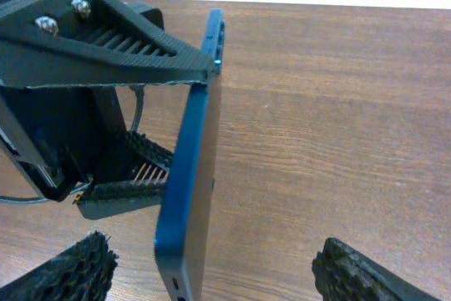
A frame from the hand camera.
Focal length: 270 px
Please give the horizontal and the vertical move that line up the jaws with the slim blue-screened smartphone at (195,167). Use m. 0.006 left; 0.032 up
